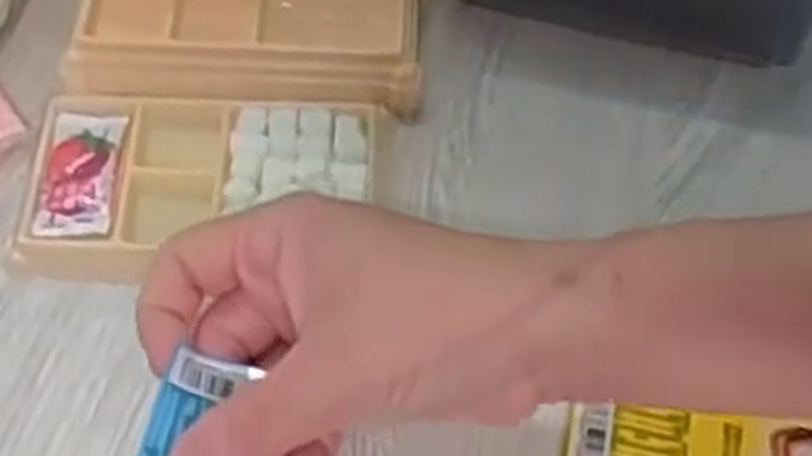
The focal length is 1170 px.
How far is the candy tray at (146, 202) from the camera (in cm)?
43.0
